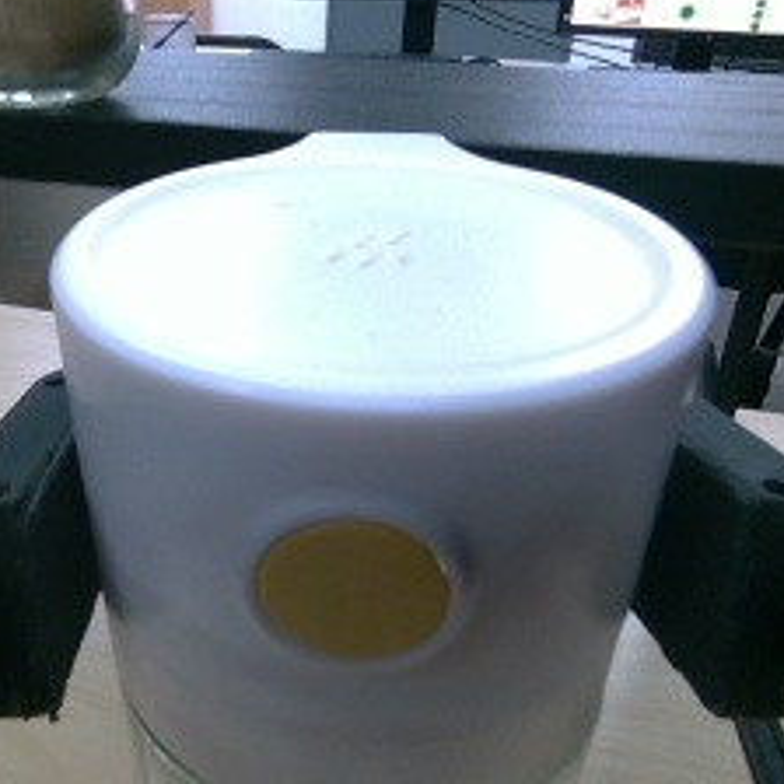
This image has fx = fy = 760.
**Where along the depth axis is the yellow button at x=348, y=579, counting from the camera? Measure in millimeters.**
roughly 59mm

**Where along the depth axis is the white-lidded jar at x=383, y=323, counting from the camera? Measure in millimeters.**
roughly 60mm

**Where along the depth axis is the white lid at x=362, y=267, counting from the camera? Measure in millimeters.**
roughly 69mm

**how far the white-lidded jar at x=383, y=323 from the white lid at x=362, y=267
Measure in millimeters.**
roughly 10mm

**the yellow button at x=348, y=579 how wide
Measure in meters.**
roughly 0.015m

